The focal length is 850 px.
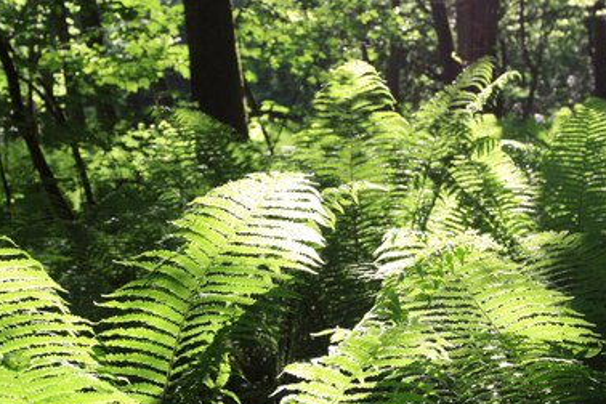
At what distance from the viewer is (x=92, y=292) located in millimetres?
3217

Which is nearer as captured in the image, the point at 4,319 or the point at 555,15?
the point at 4,319

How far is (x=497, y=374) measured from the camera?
2057 millimetres

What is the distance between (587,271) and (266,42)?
18.1ft

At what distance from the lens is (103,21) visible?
575 cm

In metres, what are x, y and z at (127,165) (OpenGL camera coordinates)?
(-1.07, 0.22, -5.15)

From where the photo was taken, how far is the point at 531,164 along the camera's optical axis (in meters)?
5.86

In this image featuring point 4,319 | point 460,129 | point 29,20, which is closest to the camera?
point 4,319

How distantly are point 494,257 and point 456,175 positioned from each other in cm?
167

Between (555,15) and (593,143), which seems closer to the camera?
(593,143)

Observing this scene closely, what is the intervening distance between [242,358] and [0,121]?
2.32 meters

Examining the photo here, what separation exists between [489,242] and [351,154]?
129cm

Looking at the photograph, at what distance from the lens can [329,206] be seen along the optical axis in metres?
2.91

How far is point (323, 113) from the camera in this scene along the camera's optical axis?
13.2ft

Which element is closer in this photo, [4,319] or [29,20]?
[4,319]

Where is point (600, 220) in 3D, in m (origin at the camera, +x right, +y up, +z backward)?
(1.26, -0.08, -3.74)

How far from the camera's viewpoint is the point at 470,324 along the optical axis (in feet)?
7.05

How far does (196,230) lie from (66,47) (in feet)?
12.3

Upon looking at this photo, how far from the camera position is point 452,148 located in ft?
12.9

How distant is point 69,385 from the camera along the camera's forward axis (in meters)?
1.64

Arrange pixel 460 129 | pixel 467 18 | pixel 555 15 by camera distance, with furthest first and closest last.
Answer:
1. pixel 555 15
2. pixel 467 18
3. pixel 460 129

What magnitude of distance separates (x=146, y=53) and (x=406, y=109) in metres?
1.93

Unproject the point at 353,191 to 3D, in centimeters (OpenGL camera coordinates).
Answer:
(17, 3, -295)
